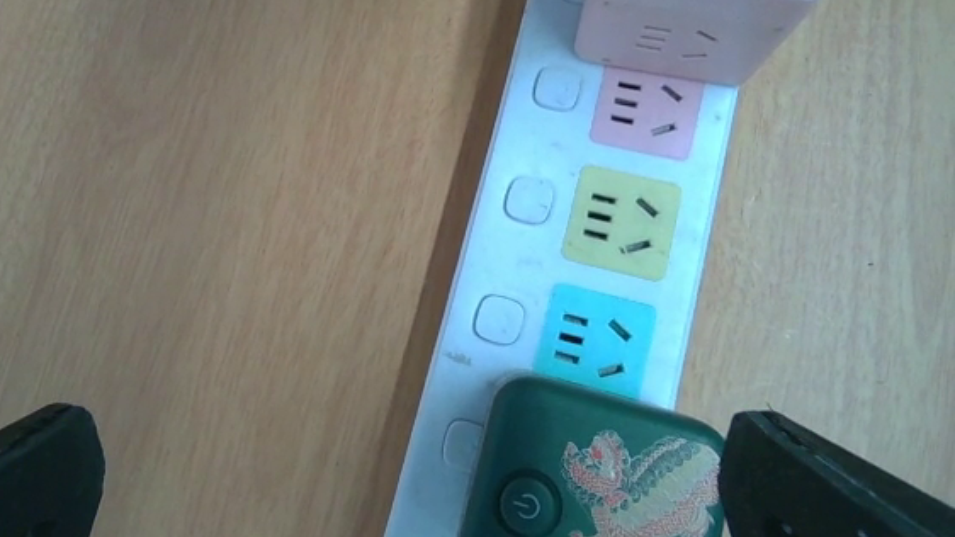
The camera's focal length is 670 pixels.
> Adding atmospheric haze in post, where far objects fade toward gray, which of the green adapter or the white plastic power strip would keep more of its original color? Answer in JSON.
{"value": "the green adapter"}
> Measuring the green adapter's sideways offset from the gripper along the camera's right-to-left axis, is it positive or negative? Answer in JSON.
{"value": "negative"}
